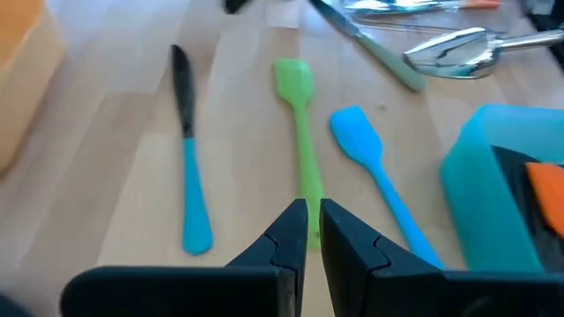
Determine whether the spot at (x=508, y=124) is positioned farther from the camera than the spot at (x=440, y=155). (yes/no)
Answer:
no
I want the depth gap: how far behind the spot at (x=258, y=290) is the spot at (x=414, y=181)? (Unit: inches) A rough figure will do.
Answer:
9 inches
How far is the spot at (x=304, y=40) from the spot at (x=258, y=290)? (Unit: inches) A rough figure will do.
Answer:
14 inches
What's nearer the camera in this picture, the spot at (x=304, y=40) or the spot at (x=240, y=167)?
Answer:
the spot at (x=240, y=167)
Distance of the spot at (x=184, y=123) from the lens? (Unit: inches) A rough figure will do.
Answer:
10 inches
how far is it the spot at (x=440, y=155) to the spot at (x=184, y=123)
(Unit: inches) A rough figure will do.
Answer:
10 inches
